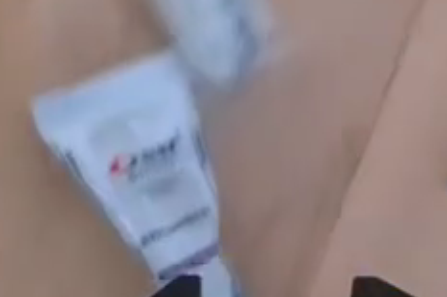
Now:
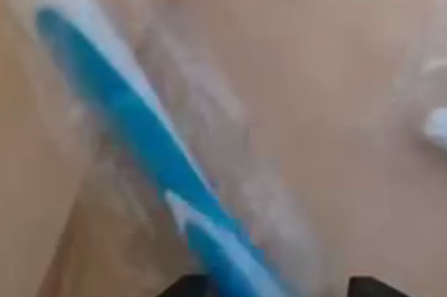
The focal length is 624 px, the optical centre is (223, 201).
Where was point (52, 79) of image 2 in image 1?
out of view
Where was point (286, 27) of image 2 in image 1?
out of view
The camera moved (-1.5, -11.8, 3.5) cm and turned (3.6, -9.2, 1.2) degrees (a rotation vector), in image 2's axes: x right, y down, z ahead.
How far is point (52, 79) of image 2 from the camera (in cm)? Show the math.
Same point in image 1: out of view, so can't triangulate
Depth by eye: about 10.8 cm
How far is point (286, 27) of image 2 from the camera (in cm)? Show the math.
Same point in image 1: out of view, so can't triangulate
Depth by eye: about 11.3 cm
